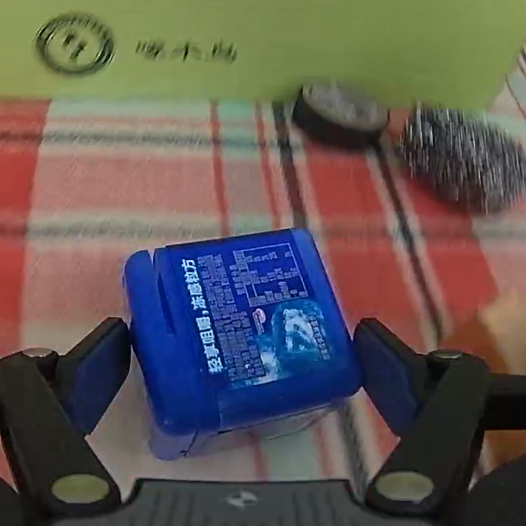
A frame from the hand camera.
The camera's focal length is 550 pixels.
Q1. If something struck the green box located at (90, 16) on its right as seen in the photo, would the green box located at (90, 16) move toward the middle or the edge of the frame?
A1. the edge

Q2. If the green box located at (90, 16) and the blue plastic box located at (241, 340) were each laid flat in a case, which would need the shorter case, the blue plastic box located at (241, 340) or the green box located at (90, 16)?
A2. the blue plastic box

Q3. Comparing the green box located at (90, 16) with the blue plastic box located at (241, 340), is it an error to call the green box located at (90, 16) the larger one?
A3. no

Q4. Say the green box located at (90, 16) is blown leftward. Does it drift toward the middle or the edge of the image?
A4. the edge

